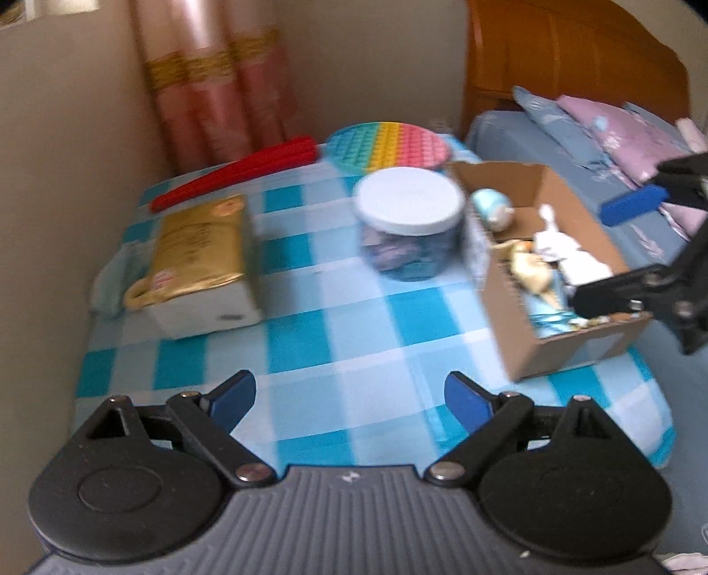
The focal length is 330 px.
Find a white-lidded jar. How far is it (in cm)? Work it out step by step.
Pixel: (409, 210)
Opposite edges: (362, 224), (458, 224)
Apparent size = 458 − 362 = 96 px
Actual size ≈ 8.6 cm
Depth = focal length × actual size / apparent size = 330 × 8.6 / 96 = 29.6 cm
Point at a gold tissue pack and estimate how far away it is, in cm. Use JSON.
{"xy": [198, 286], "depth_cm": 24.6}
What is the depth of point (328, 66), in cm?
96.1
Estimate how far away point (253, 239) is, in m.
0.34
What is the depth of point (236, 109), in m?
0.52
